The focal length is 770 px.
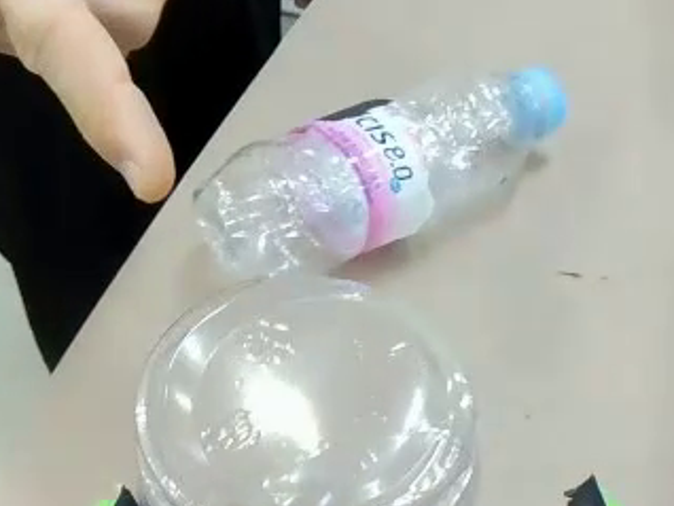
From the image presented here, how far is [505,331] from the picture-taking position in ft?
0.904

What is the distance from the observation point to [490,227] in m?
0.315

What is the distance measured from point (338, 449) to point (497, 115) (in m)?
0.226

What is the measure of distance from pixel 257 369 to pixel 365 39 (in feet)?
1.104

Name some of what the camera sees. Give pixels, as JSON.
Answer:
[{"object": "clear bottle", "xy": [376, 170]}]

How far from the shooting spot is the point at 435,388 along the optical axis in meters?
0.122

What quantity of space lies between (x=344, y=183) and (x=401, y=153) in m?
0.026

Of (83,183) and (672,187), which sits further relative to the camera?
(83,183)

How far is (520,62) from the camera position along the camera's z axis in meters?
0.418

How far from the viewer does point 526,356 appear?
0.267 m

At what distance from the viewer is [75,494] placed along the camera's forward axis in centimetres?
22.1

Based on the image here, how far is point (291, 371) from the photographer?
125 millimetres

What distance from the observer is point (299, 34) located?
431mm

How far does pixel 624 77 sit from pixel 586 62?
0.94 inches

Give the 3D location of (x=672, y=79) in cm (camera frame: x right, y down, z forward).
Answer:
(19.7, -10.4, 41.5)

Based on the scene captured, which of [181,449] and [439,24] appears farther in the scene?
[439,24]

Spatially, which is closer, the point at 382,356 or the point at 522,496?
the point at 382,356

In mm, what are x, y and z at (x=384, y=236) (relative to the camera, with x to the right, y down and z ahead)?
(18, -6, 281)
